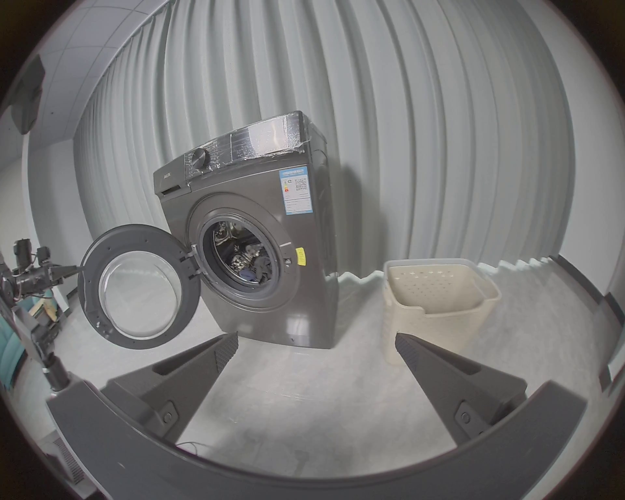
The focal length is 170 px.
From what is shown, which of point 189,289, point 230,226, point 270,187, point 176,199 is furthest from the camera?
point 230,226

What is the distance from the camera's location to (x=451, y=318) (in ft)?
1.31

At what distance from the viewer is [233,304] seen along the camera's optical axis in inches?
25.77

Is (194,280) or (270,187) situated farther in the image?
(194,280)

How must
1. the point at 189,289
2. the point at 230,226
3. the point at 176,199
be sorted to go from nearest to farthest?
the point at 176,199 < the point at 189,289 < the point at 230,226

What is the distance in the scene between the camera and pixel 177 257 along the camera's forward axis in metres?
0.51

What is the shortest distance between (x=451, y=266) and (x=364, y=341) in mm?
499

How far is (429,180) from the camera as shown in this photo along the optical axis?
77.2cm

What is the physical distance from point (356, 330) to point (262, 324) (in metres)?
0.44

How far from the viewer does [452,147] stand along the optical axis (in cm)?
66.4

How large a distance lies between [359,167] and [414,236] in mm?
530

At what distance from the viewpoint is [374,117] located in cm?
71.2

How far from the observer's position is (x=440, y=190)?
768 millimetres

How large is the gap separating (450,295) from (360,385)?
54.2 cm

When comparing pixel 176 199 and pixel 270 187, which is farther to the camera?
pixel 176 199

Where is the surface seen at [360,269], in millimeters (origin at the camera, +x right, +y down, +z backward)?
(313, 125, -1060)

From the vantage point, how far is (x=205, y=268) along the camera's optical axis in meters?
0.60

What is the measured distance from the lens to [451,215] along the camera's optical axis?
82.4cm

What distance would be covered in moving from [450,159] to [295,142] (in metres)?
0.92

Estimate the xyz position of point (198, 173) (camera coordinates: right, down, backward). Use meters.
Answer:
(-0.328, -0.222, -0.403)

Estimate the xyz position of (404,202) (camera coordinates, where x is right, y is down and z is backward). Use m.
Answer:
(0.516, -0.265, -0.854)

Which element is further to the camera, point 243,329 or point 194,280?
point 243,329

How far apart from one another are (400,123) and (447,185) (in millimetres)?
434
